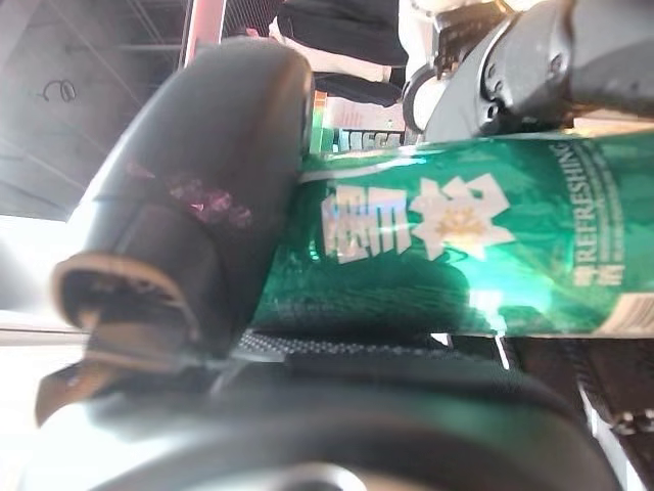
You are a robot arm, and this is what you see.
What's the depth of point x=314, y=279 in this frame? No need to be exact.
approximately 7 cm
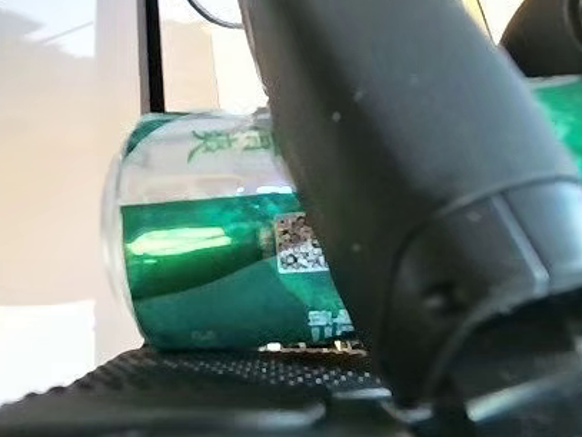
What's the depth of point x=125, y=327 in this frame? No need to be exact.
approximately 27 cm
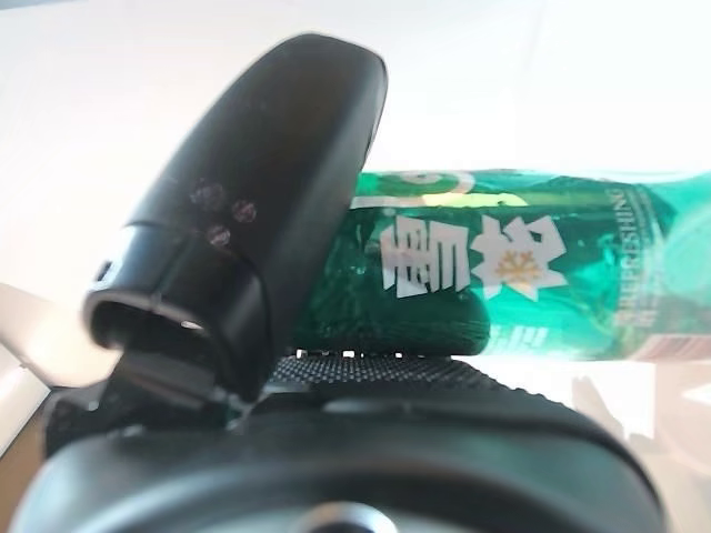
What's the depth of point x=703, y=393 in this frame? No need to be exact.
approximately 12 cm
